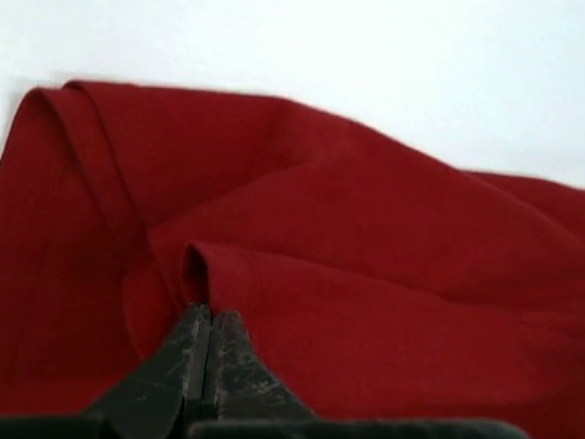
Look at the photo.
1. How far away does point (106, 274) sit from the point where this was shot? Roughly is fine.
~9 inches
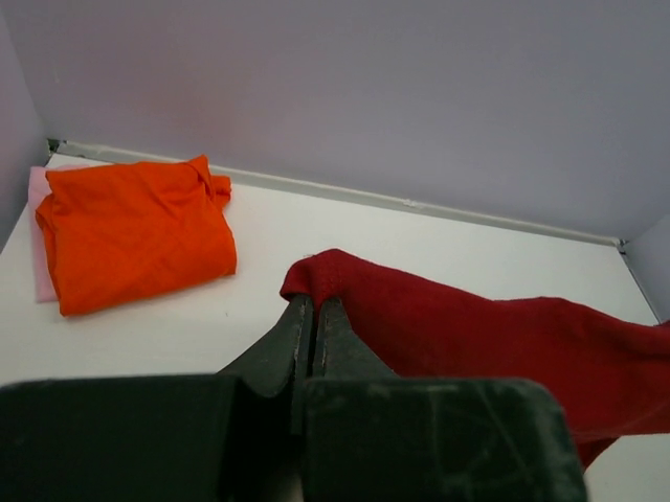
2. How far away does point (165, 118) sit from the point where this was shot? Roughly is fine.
~25 inches
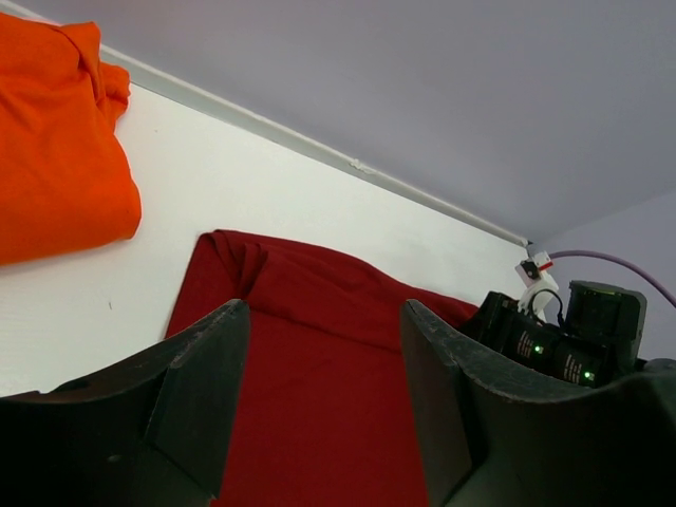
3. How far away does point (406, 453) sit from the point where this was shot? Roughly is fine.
~19 inches
